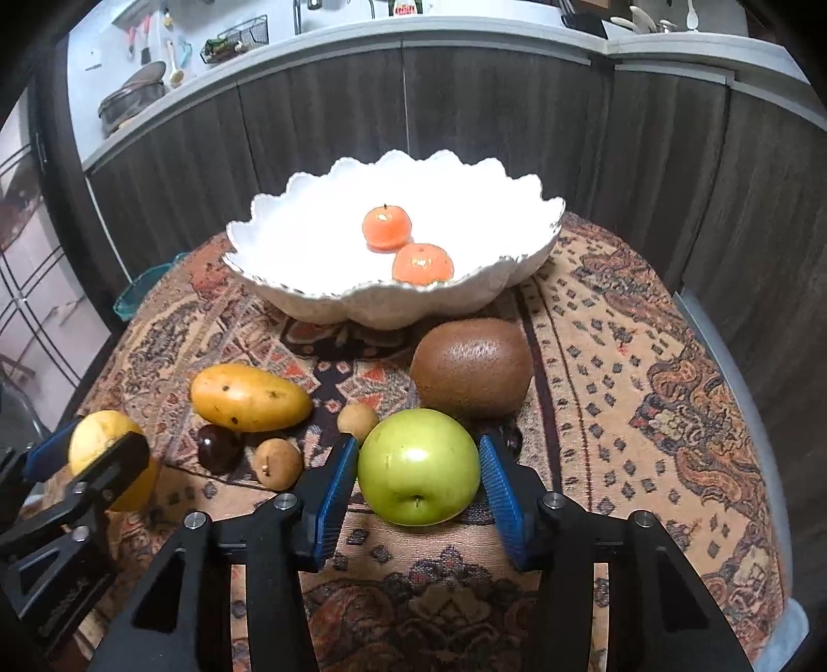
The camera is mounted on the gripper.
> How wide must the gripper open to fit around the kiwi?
~5.9 cm
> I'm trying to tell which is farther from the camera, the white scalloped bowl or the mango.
The white scalloped bowl
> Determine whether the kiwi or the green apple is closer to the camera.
The green apple
